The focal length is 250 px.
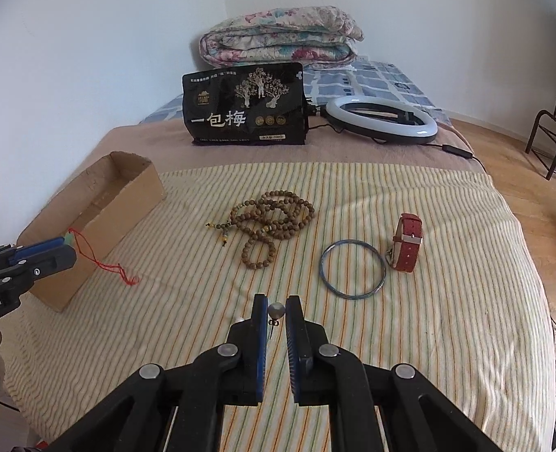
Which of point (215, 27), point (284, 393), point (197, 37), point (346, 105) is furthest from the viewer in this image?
point (197, 37)

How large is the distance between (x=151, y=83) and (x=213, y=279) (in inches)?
35.50

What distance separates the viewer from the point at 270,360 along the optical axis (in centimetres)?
19.0

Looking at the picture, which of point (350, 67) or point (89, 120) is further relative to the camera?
point (350, 67)

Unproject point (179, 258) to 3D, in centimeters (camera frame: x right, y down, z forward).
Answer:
(-11.4, 3.8, 27.3)

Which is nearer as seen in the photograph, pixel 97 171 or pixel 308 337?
pixel 308 337

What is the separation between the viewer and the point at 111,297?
0.792 feet

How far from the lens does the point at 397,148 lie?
40.6cm

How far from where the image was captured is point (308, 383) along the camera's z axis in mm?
66

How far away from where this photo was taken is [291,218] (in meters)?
0.29

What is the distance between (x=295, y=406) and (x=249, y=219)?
0.21m

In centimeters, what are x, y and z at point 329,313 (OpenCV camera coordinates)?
(4.7, 8.0, 21.5)

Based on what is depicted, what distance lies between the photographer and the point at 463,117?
4.196ft

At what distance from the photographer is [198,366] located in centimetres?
6.7

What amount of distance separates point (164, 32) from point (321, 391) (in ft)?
3.92

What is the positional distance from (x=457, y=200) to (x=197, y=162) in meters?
0.43

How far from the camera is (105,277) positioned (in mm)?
264

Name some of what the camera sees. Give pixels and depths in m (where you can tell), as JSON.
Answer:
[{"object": "small pearl earring", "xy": [277, 310], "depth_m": 0.118}, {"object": "red watch", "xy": [407, 248], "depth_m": 0.203}, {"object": "dark bangle", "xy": [352, 269]}, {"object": "folded quilt", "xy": [280, 36], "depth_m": 0.882}, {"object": "wooden bead necklace", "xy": [270, 225]}, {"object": "ring light", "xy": [382, 119]}]
